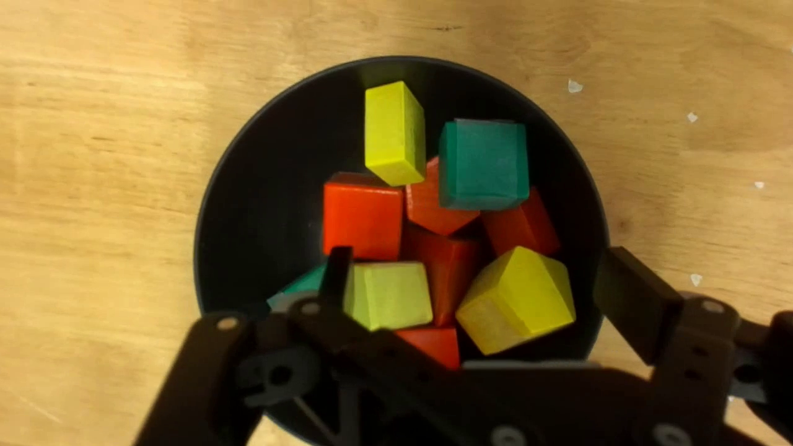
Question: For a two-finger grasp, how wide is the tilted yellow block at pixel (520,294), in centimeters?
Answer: Approx. 5.4 cm

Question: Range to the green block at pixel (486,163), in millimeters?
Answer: Approx. 194 mm

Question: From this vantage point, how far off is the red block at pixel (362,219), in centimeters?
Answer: Approx. 21.6 cm

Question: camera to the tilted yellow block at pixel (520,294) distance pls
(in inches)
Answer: Approx. 7.7 in

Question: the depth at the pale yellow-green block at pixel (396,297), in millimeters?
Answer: Approx. 206 mm

